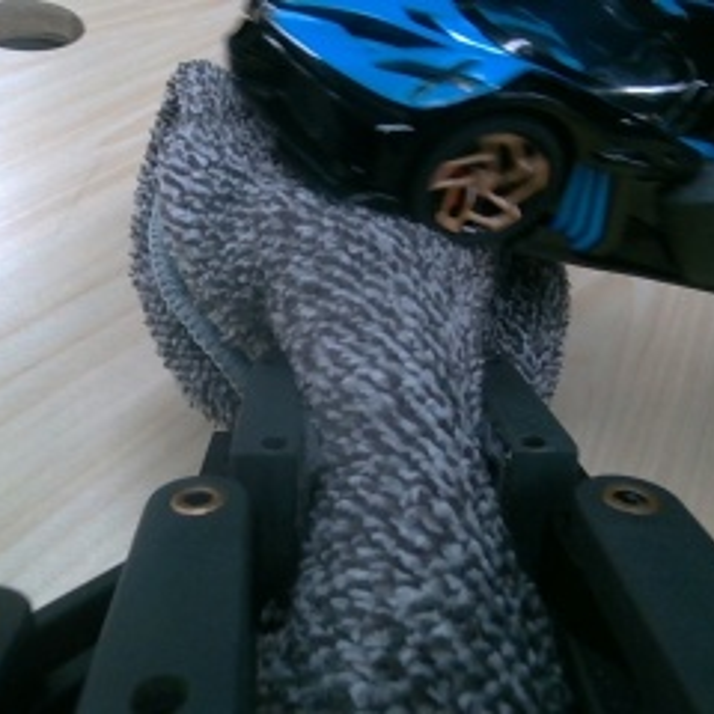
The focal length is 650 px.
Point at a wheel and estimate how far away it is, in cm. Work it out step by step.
Pixel: (489, 185)
Edge pixels: (487, 123), (487, 242)
Size in the image = 242 - 123 = 119 px
Real size ≈ 1.6 cm
Distance = focal length * real size / size in the image = 650 * 1.6 / 119 = 8.7 cm
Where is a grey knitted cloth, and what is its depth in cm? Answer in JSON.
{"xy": [465, 650], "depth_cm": 5.6}
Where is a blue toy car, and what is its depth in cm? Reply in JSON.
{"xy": [507, 117], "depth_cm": 8.7}
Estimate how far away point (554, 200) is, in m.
0.097
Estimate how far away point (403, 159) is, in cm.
8.6
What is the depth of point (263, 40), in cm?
9.2
